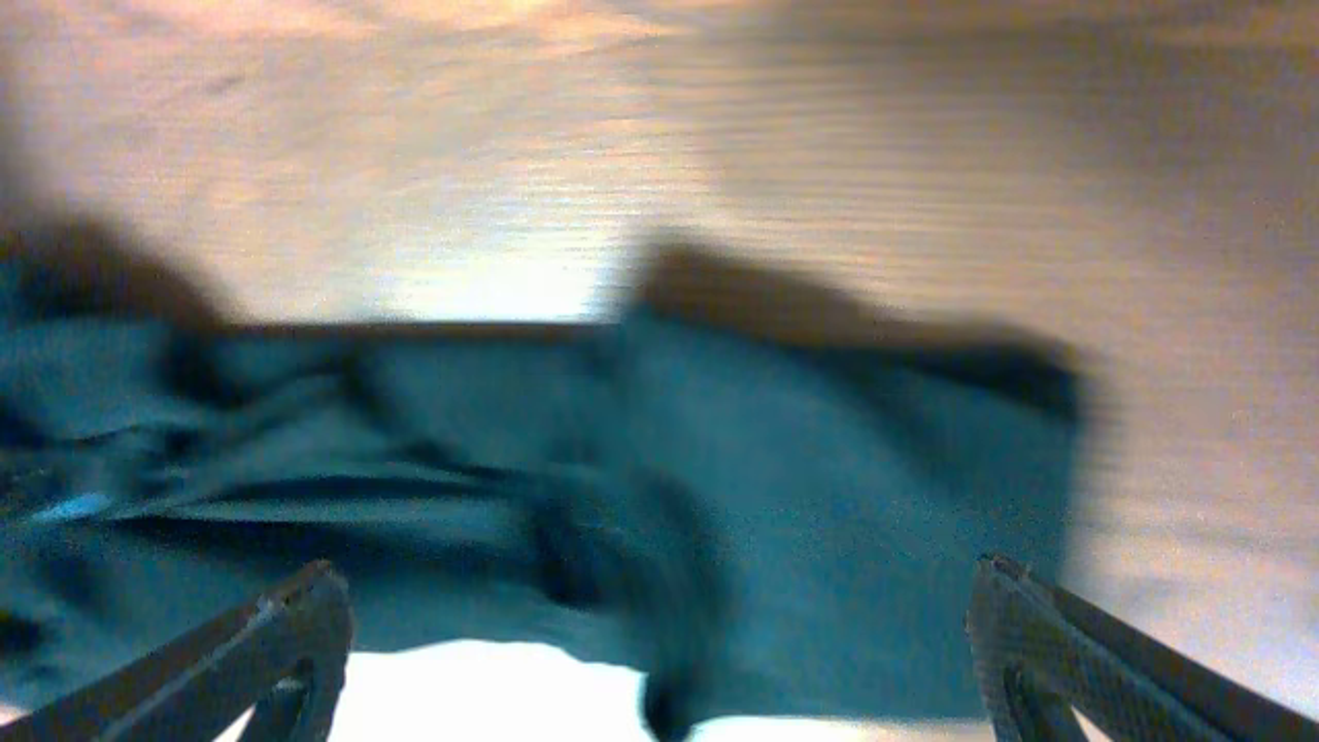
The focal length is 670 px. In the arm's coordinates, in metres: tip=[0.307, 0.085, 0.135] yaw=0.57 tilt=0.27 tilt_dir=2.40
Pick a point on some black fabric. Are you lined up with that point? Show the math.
Black fabric: at (689, 501)
Going straight down, the gripper lands at: (683, 403)
Error right in the picture ≈ 0.002 m
Error up in the picture ≈ -0.036 m
Picture right, in the arm's axes = (cos(yaw), sin(yaw)) = (cos(0.57), sin(0.57)) = (0.842, 0.540)
Picture up, in the arm's axes = (-sin(yaw), cos(yaw)) = (-0.540, 0.842)
Move = error right × picture right + error up × picture up = 0.002 × (0.842, 0.540) + (-0.036) × (-0.540, 0.842) = (0.021, -0.029) m
New position = tip + move = (0.307, 0.085) + (0.021, -0.029) = (0.328, 0.056) m
Length of the move = √(0.021² + (-0.029)²) = 0.036 m
Lined up (within 0.02 m)? 0.036 ≥ 0.02, so no
